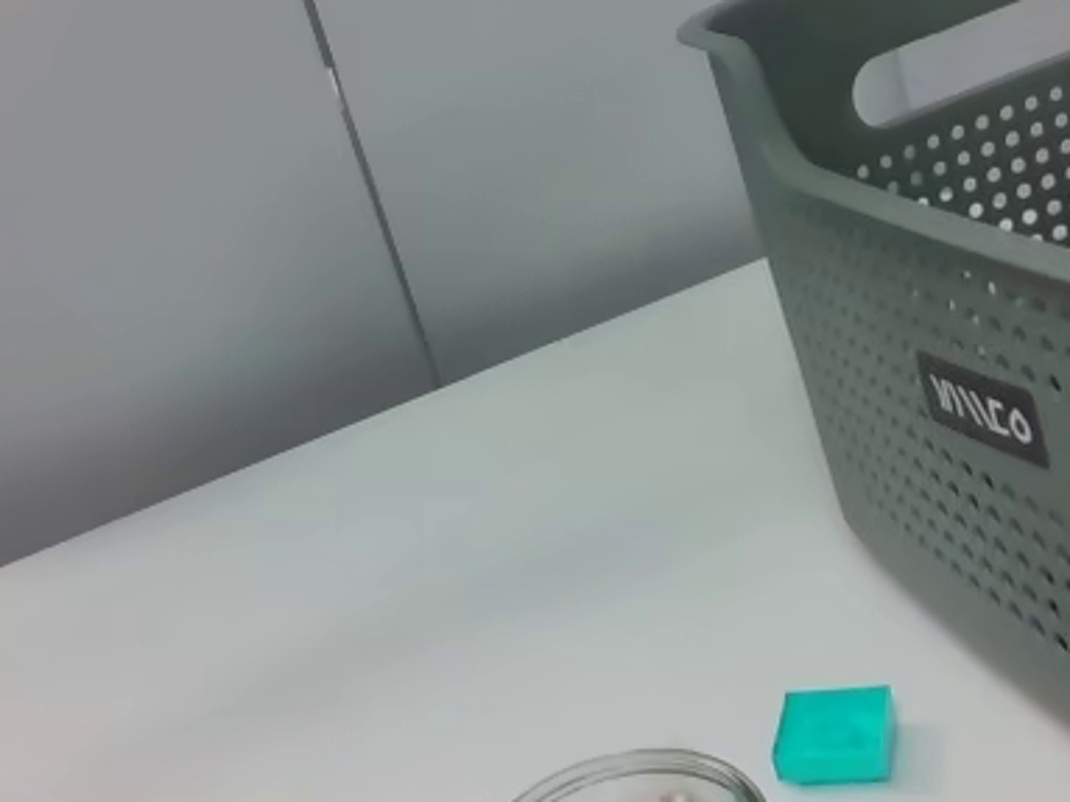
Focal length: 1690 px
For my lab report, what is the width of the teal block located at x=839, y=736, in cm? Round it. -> 3 cm.
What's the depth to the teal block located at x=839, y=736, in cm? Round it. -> 51 cm.
